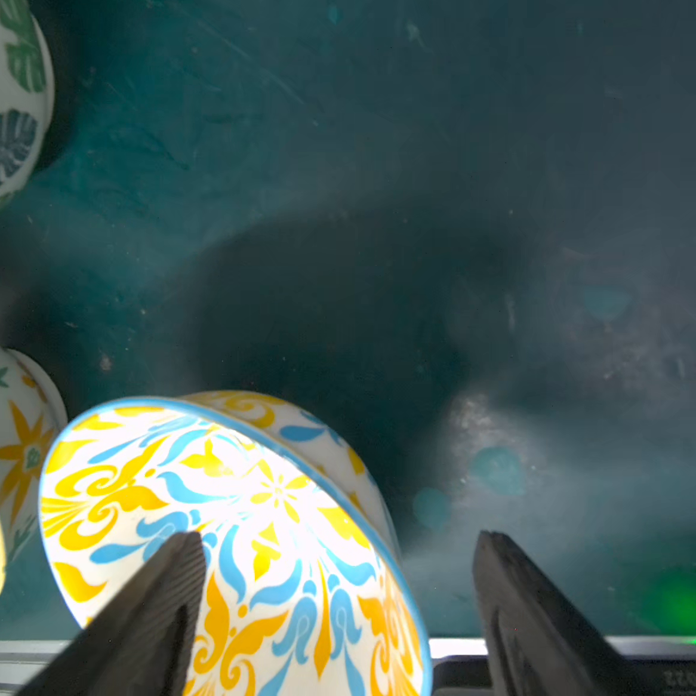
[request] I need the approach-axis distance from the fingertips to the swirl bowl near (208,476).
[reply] approximately 39 millimetres
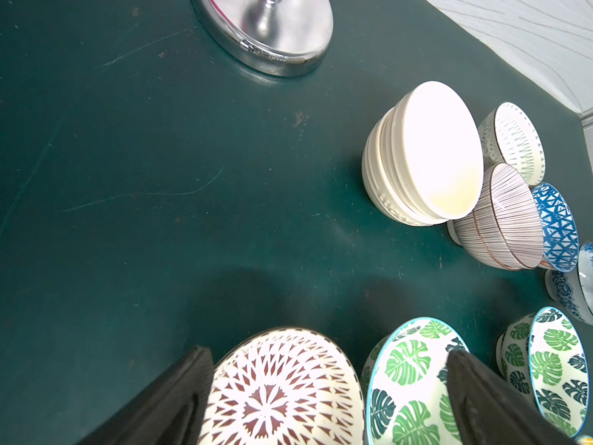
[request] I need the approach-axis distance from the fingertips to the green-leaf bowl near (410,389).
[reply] approximately 86 millimetres
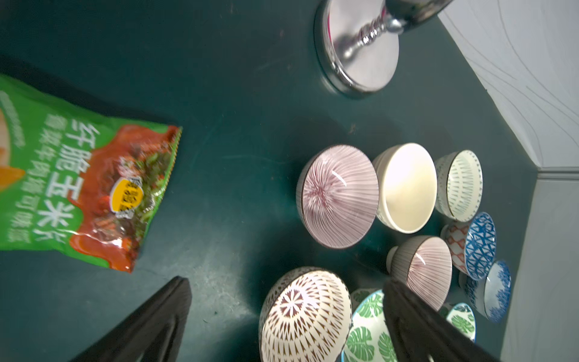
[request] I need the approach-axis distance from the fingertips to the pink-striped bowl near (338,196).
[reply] approximately 175 millimetres
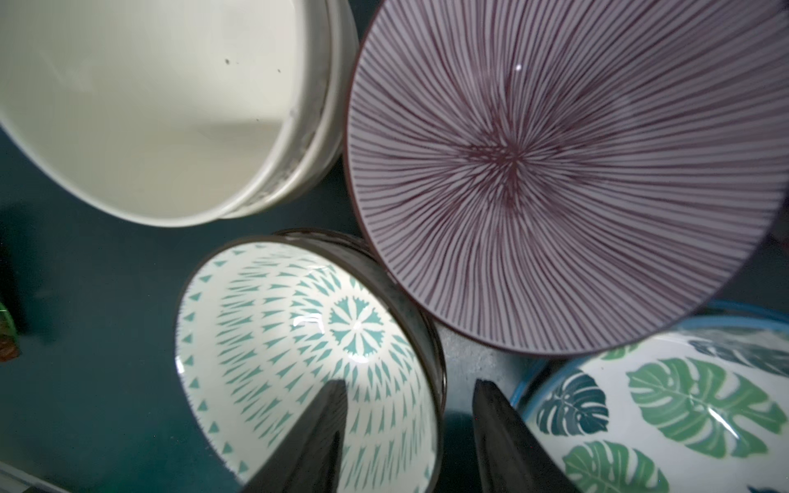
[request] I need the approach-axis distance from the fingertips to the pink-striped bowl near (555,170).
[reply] approximately 47 millimetres
